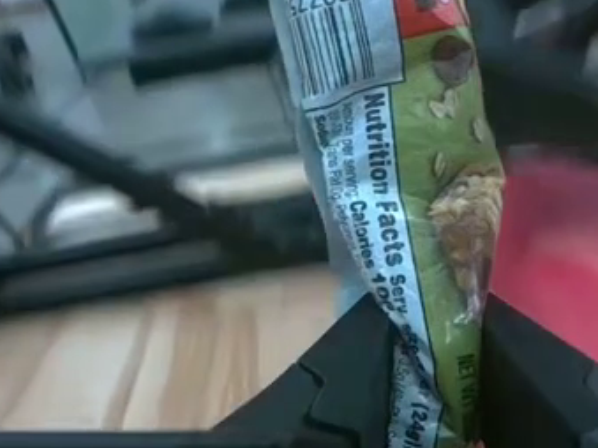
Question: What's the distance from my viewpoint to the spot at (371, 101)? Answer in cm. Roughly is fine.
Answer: 9 cm.

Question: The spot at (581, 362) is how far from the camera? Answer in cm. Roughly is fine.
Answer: 7 cm.

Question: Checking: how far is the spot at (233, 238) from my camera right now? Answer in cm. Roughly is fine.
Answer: 43 cm.

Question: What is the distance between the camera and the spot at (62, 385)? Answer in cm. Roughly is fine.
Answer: 39 cm.

